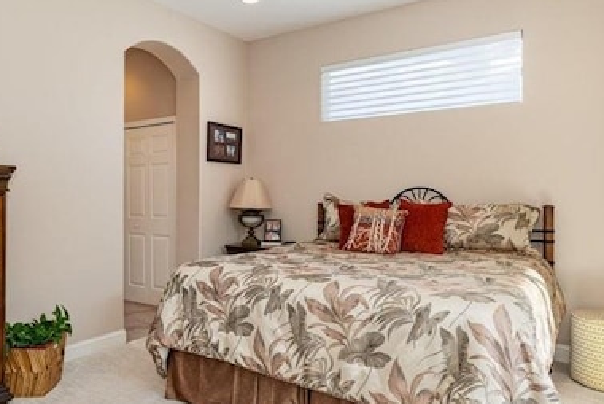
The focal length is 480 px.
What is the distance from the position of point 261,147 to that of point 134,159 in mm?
1408

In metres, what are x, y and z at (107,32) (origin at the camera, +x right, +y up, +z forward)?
(-1.50, 1.30, 3.49)

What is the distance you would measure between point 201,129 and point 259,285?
242 cm

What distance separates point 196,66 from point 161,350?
8.79 feet

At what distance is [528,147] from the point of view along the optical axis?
371cm

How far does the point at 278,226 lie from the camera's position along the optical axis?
187 inches

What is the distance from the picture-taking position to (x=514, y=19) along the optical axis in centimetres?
372

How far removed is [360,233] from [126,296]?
3040mm

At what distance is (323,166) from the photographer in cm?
459

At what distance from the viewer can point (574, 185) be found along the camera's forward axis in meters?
3.55

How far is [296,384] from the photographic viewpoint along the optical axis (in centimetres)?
227

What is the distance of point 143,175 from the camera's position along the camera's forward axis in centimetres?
495

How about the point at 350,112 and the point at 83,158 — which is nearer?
the point at 83,158

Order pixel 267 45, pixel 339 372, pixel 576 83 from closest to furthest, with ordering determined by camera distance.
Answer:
pixel 339 372 < pixel 576 83 < pixel 267 45

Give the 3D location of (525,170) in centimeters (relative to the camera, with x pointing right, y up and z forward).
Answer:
(164, 24, 372)

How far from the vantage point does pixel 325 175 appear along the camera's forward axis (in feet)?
15.0

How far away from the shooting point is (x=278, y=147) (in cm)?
484

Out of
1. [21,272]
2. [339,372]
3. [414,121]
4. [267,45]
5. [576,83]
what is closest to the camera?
[339,372]

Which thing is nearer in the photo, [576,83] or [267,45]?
[576,83]

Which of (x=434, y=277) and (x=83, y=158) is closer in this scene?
(x=434, y=277)

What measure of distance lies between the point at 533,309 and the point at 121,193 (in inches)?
114

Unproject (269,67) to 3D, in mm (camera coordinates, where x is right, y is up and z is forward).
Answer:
(-349, 1397, 4893)

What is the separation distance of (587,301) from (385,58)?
7.94 ft
